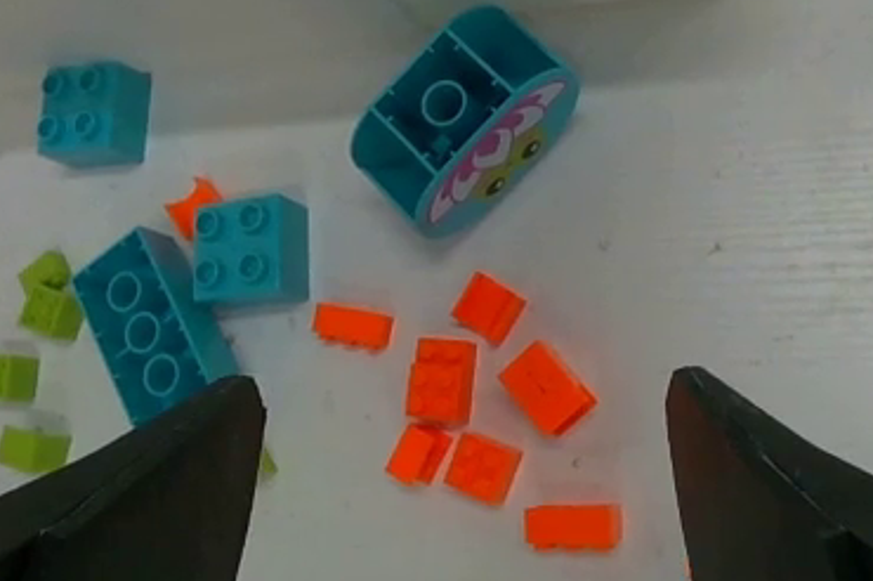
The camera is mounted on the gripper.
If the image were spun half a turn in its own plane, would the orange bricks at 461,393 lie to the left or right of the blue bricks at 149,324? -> left
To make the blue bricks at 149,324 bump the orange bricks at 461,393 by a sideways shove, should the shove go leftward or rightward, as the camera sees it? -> rightward
